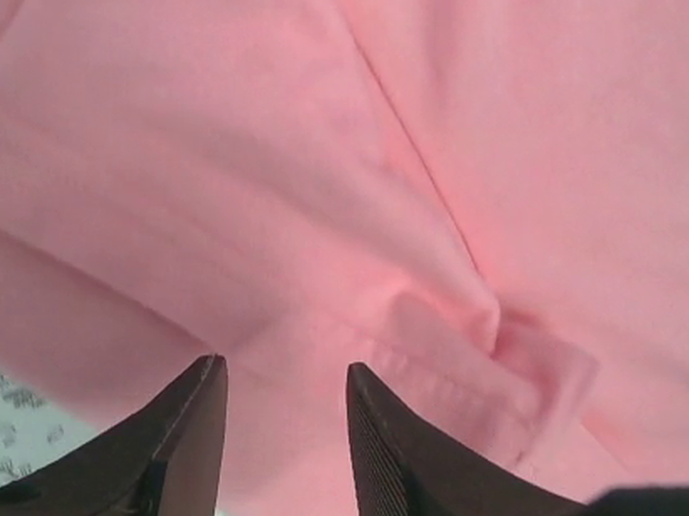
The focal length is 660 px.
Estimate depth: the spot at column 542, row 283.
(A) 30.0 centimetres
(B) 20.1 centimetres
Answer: B
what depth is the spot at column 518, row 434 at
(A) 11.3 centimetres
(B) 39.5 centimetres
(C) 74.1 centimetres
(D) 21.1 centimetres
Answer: D
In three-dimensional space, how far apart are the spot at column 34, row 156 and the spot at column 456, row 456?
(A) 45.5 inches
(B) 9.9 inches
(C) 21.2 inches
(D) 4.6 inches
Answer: D
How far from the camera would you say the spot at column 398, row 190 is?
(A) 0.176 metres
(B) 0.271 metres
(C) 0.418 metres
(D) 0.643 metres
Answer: A
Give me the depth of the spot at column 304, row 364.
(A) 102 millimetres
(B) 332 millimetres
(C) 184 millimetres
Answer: C
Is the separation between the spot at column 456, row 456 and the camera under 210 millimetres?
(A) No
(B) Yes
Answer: B
